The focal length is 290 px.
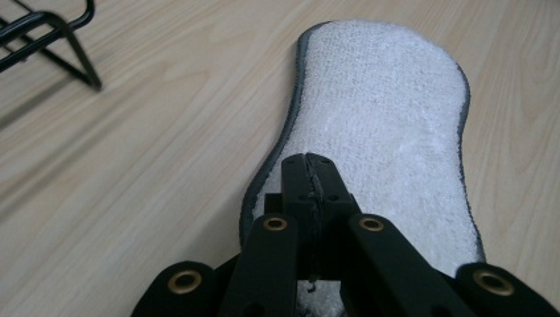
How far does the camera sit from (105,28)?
0.523 feet

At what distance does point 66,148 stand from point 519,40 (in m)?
0.297

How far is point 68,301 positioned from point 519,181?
216 mm

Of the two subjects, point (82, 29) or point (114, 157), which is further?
point (82, 29)

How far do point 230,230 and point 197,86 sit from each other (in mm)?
78

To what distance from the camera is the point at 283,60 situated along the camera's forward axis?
16.8 centimetres

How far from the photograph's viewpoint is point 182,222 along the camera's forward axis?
4.71 inches

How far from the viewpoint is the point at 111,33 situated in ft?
0.520

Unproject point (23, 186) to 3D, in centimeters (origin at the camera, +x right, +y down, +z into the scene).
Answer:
(-10.5, 1.2, 11.7)

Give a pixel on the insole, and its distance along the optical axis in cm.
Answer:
[390,132], 13.8 cm

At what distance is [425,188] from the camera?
0.121 m

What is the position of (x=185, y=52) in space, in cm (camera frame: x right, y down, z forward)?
(-5.3, -6.0, 16.0)

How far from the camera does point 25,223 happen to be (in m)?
0.111

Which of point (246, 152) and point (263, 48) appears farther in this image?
point (263, 48)

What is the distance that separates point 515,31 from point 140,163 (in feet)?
0.902

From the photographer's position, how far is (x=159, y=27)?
6.51 inches

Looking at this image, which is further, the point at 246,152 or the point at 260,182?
the point at 246,152

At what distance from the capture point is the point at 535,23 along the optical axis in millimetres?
224
